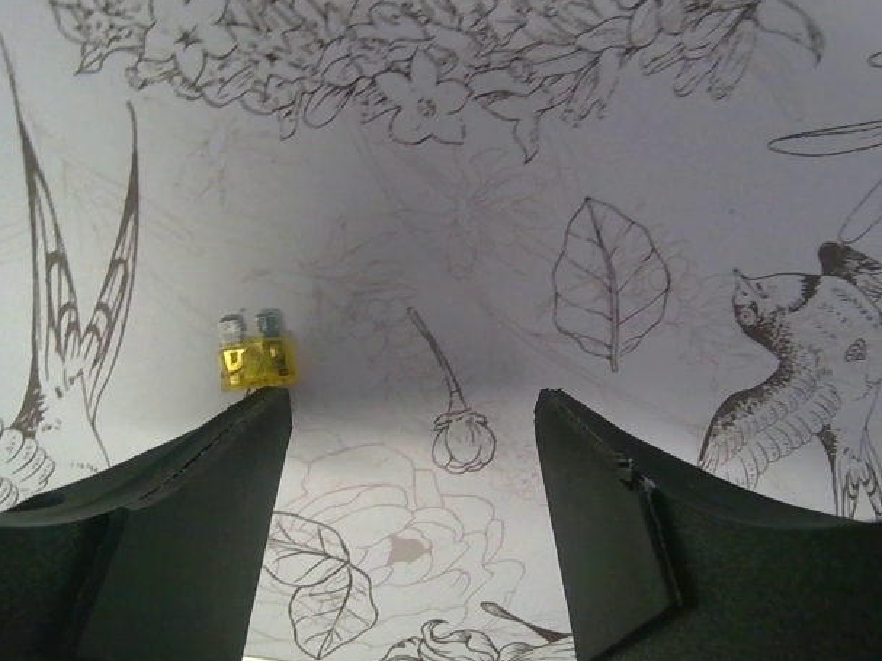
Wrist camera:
**How far forward is the small yellow blade fuse, measured from the fingertips along where the gripper points? I need it in cm.**
0.7 cm

**Checking alignment with the small yellow blade fuse: does the arm go left or right?**
left

